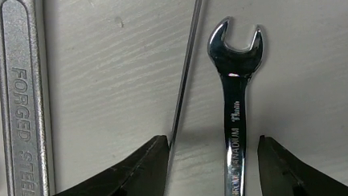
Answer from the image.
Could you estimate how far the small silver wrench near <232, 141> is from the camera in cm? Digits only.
15

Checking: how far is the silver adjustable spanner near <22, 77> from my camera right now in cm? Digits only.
15

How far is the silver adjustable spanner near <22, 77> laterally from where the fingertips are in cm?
9 to the left

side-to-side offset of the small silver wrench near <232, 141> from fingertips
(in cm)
1 to the right

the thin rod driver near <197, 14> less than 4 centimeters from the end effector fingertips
No.

